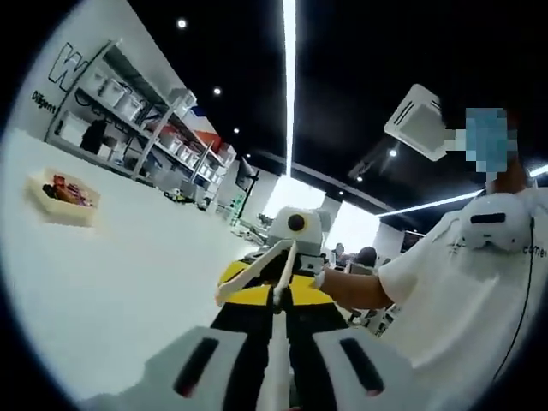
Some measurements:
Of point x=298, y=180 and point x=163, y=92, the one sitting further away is point x=298, y=180.
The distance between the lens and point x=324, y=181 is 587 cm.
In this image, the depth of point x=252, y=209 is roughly 586 cm.
